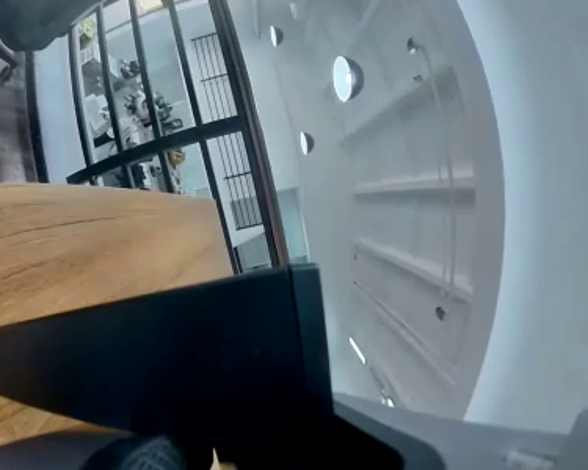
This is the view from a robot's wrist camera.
If I'm looking through this camera, how far away is the spot at <373, 141> in metres? 4.72 m.
Depth reading at the spot at <336, 370> in metres? 6.17 m.
What distance separates the spot at <301, 177> from the camera in metres? 5.87 m.
Can you tell how far the spot at <165, 61> is from the camera in metres? 4.13 m.
quick check: the spot at <162, 270> or the spot at <240, 224> closer to cam? The spot at <162, 270>.
Measure the straight-line distance from the spot at <235, 196> to the spot at <162, 270>. (in metres) 6.18 m.
Find the distance between the spot at <235, 196> and the camera. (in metres) 6.23 m.
